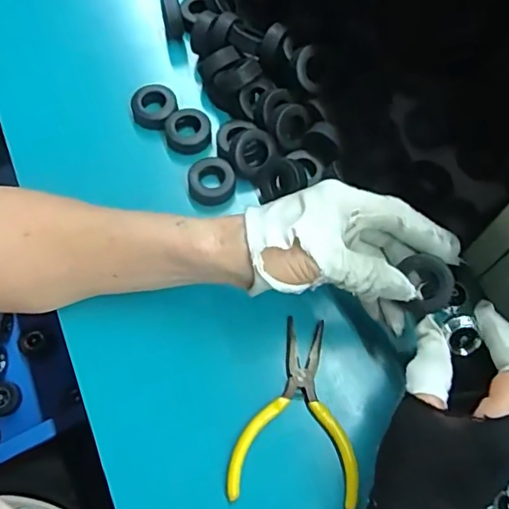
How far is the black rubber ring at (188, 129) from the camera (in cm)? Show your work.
Edge pixels: (164, 131), (211, 131)
Real size ≈ 3.9 cm
Size in the image = 211 − 164 = 47 px
Focal length ≈ 530 px
Depth = focal length × real size ÷ size in the image = 530 × 3.9 ÷ 47 = 44.0 cm
